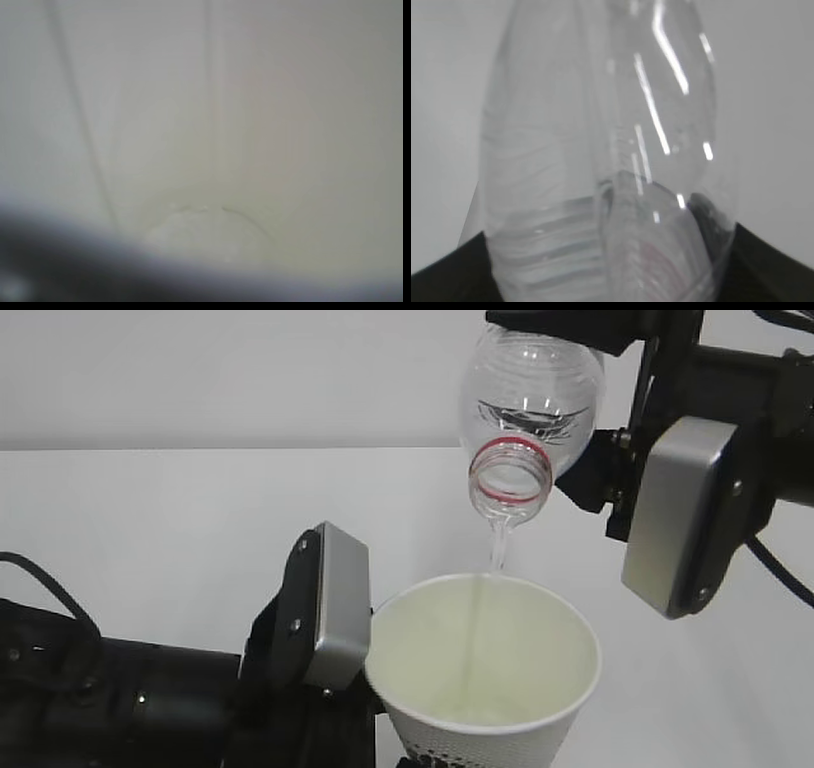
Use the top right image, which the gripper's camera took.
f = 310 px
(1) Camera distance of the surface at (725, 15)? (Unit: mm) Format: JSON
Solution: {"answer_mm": 388}
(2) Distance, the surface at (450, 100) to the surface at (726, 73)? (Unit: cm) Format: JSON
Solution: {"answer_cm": 39.5}
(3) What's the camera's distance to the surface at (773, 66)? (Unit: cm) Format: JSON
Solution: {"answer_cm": 36.7}
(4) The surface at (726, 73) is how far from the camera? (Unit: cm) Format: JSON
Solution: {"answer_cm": 39.2}
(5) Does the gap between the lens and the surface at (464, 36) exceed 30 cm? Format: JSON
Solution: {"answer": true}
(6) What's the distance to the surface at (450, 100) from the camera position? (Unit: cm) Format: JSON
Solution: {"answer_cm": 46.6}
